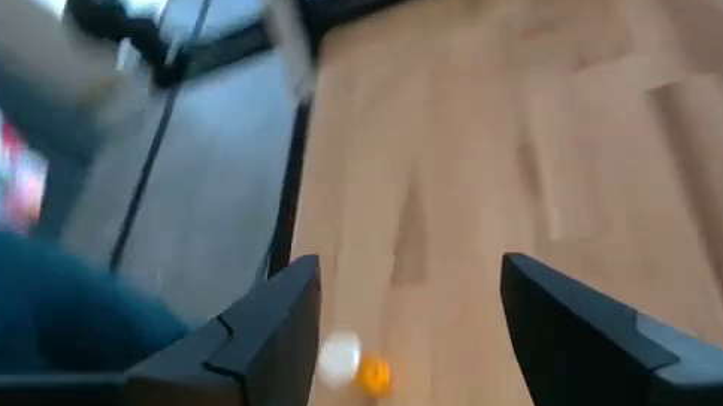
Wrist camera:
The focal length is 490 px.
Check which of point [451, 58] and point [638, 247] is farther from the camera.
point [451, 58]
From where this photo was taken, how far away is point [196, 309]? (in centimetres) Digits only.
164.2
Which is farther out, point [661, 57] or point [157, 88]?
point [157, 88]
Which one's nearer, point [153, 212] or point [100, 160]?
point [153, 212]
